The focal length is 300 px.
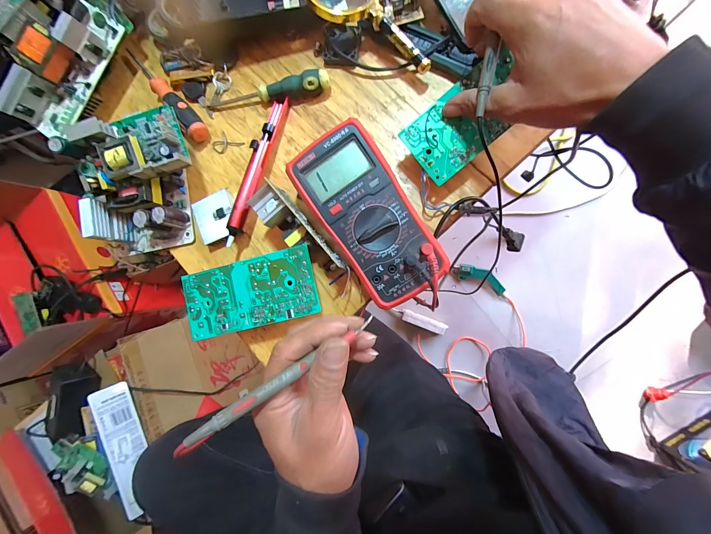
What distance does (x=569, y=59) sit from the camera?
8.12 inches

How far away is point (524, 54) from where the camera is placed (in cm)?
22.0

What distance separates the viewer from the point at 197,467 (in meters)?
0.487

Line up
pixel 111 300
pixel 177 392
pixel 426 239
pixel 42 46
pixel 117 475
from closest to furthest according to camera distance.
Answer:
pixel 426 239
pixel 42 46
pixel 117 475
pixel 177 392
pixel 111 300

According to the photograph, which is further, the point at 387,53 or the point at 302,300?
the point at 387,53

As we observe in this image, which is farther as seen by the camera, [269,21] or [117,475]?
[117,475]

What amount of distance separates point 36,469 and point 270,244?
35.73 inches

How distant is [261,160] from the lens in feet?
1.138

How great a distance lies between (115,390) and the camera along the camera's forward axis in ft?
1.836

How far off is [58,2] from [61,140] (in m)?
0.272

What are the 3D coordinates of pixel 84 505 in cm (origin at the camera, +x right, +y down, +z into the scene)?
(-64.6, 56.9, 71.8)

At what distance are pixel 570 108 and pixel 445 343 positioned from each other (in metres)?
0.718

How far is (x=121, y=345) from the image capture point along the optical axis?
0.587 m

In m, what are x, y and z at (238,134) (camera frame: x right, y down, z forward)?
(-0.145, -0.165, 0.373)

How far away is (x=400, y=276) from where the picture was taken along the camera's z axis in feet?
0.989

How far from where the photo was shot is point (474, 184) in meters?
0.327

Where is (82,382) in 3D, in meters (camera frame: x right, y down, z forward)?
(-0.589, 0.249, 0.648)

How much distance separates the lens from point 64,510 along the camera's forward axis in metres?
0.679

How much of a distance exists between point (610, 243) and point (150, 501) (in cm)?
112.5

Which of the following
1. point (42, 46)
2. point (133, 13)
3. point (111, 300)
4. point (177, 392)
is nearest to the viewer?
point (42, 46)

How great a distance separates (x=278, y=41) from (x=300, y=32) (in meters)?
0.028

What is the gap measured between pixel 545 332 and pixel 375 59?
2.538 feet

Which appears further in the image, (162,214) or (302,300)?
(162,214)
